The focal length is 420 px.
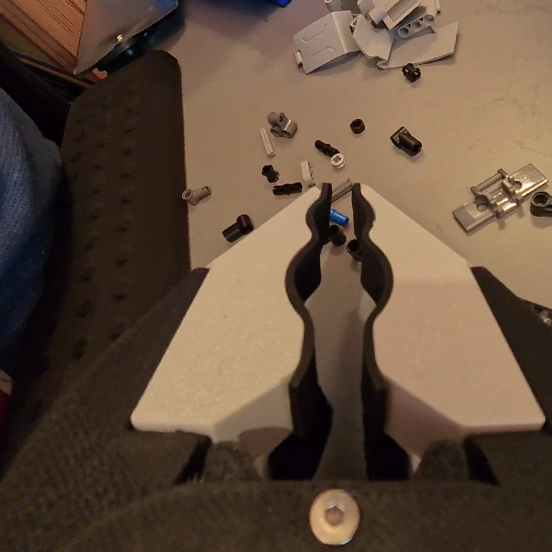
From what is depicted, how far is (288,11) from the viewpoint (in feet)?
0.98

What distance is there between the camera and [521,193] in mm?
155

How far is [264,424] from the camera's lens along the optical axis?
0.237 ft

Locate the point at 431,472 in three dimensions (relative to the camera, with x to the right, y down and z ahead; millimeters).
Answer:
(22, 26, 58)

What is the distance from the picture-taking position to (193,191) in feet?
0.83

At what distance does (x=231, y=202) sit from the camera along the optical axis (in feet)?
0.80

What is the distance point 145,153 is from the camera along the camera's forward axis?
0.28m

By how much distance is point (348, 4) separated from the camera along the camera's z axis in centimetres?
24.7

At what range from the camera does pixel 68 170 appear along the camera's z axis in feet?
1.01

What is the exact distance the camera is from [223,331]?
8.3 cm
